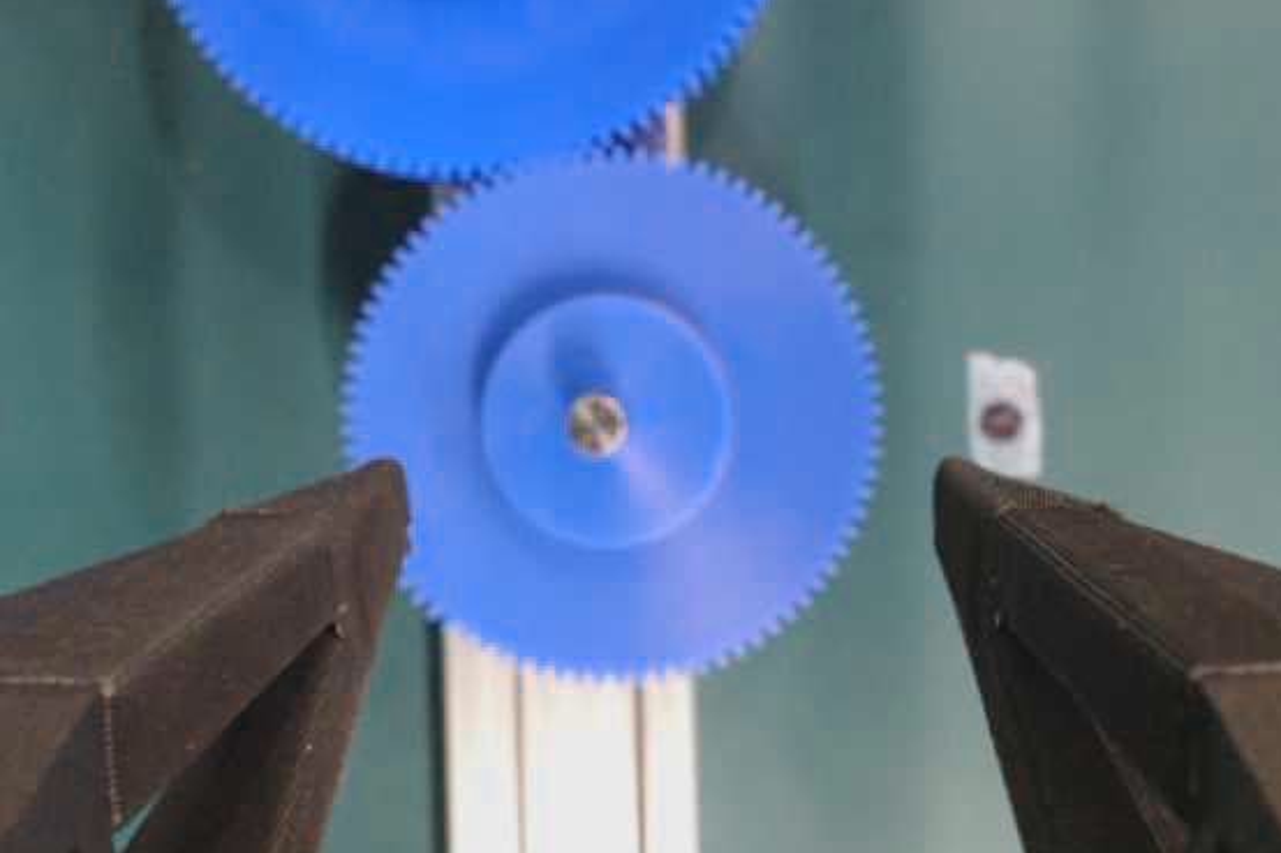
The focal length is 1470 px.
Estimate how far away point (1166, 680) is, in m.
0.103
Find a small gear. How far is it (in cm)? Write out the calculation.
Location: (613, 359)
Opposite edges: (345, 417), (879, 417)
Size in pixels = 879 − 345 = 534 px
Actual size ≈ 12.8 cm
Depth = focal length × actual size / size in pixels = 1470 × 12.8 / 534 = 35.2 cm
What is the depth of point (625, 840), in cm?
40.1
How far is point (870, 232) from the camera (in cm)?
40.0
